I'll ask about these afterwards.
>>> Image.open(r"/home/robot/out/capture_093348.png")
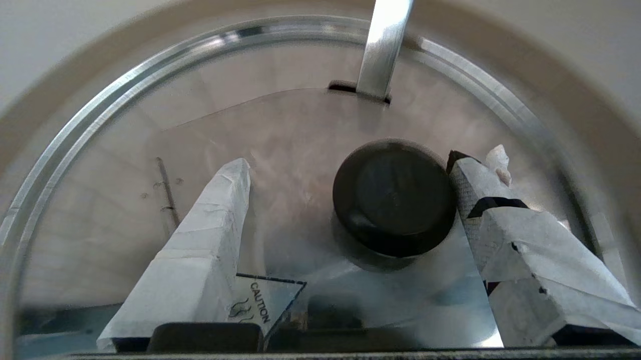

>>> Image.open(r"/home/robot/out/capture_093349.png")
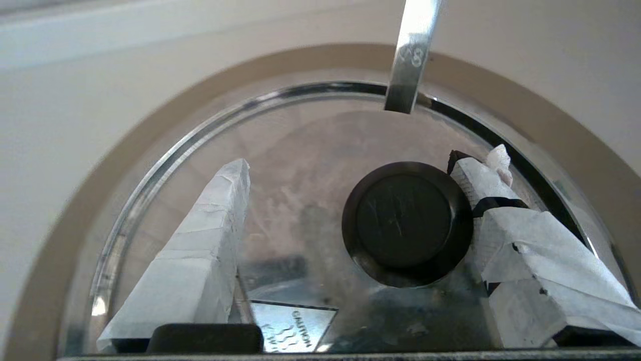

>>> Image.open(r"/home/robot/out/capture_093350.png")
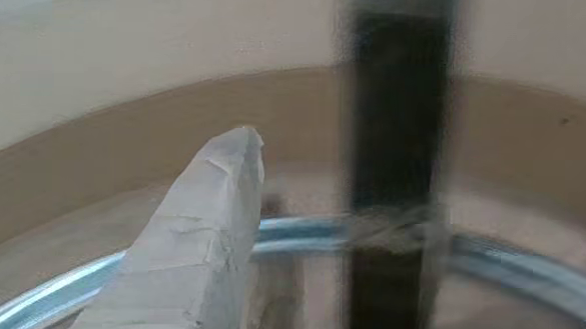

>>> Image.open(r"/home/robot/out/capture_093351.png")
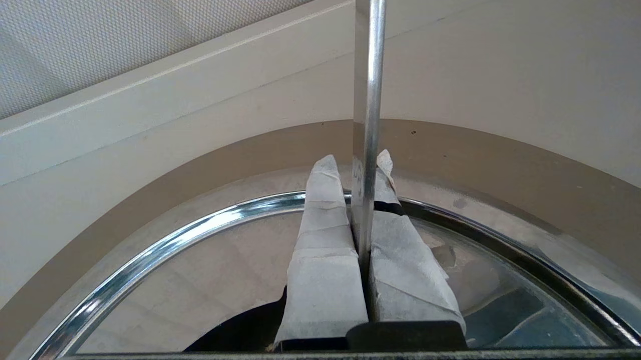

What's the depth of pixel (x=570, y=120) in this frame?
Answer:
138 millimeters from the camera.
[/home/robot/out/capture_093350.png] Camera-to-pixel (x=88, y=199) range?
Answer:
Close to 152 millimeters.
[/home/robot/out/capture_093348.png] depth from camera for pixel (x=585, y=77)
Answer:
About 161 millimeters from the camera.
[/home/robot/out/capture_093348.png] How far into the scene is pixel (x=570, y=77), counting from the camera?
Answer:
It's roughly 163 millimeters from the lens.
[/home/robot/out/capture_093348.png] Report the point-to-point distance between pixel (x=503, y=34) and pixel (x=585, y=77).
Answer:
Straight line: 46 millimeters.
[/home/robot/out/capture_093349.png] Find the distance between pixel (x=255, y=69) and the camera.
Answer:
Looks like 202 millimeters.
